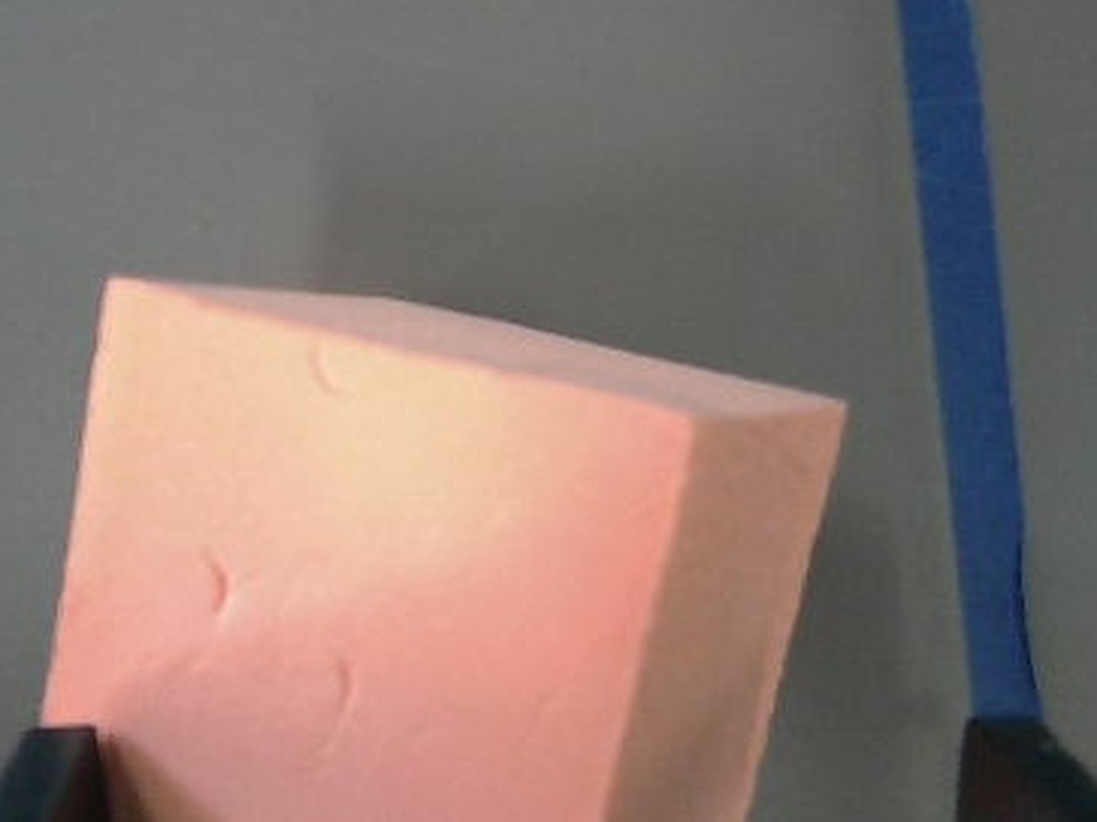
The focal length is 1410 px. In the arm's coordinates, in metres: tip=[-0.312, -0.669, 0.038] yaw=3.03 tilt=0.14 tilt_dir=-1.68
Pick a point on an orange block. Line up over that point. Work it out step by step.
Orange block: at (436, 708)
Spot straight below the gripper: (531, 761)
Offset right in the image ~ -0.010 m
Offset up in the image ~ 0.015 m
Image right, in the arm's axes = (cos(yaw), sin(yaw)) = (cos(3.03), sin(3.03)) = (-0.994, 0.111)
Image up, in the arm's axes = (-sin(yaw), cos(yaw)) = (-0.111, -0.994)
Move = offset right * image right + offset up * image up = -0.010 * (-0.994, 0.111) + 0.015 * (-0.111, -0.994) = (0.008, -0.016) m
Target = tip + move = (-0.312, -0.669) + (0.008, -0.016) = (-0.304, -0.685) m
Length of the move = sqrt(0.008**2 + (-0.016)**2) = 0.018 m
Lined up before moving (within 0.02 m)? 0.018 < 0.02, so yes
